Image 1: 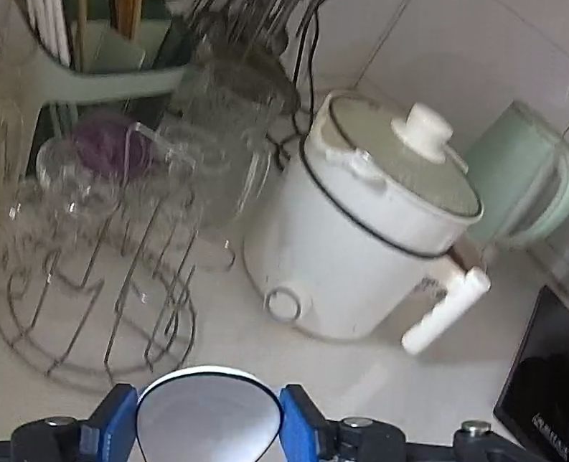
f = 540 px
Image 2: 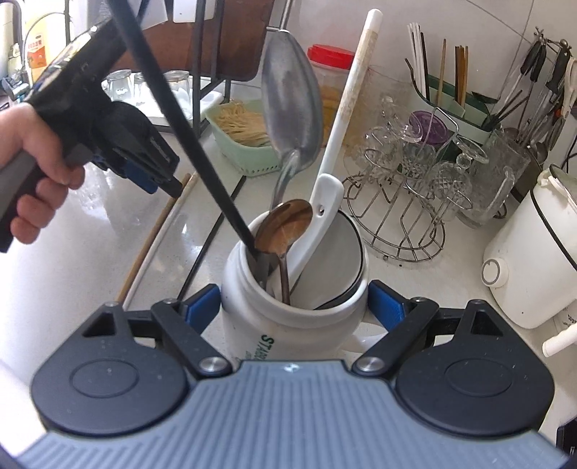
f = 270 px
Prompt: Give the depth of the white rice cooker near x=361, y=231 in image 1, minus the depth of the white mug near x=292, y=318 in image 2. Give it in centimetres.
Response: 31.9 cm

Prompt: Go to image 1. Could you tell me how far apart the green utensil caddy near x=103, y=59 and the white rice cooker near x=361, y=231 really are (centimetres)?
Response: 26.4 cm

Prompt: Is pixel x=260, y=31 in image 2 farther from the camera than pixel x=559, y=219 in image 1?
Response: nope

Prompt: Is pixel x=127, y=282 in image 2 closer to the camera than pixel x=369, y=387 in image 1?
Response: yep

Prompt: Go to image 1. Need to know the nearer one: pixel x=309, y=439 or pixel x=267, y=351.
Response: pixel x=309, y=439

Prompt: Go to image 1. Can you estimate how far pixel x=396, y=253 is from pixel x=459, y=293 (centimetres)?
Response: 10.0 cm

